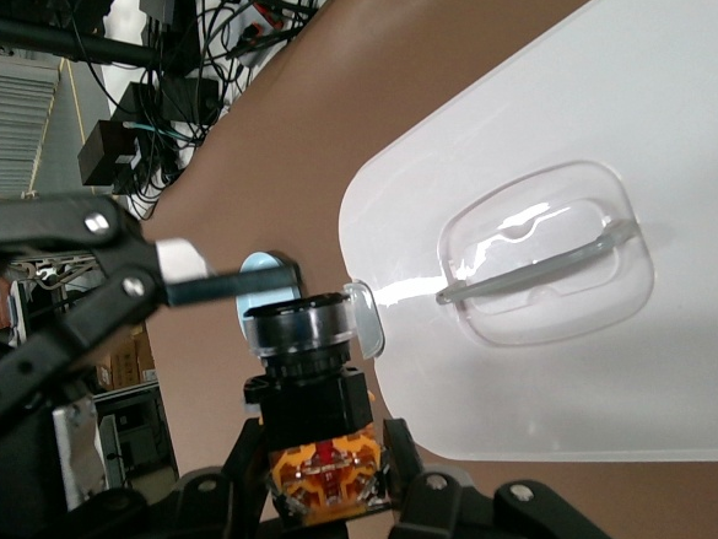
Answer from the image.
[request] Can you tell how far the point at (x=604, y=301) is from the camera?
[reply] 25.5cm.
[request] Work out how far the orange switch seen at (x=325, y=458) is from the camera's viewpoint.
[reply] 13.3cm.
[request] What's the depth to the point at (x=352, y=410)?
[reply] 13.5cm.
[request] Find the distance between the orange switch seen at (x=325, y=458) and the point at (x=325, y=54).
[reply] 59.6cm.
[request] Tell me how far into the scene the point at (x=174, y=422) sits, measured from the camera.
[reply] 121.7cm.
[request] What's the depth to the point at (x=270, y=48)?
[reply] 71.5cm.
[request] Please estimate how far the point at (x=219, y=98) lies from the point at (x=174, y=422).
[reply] 82.0cm.
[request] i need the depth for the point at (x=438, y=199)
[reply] 33.0cm.
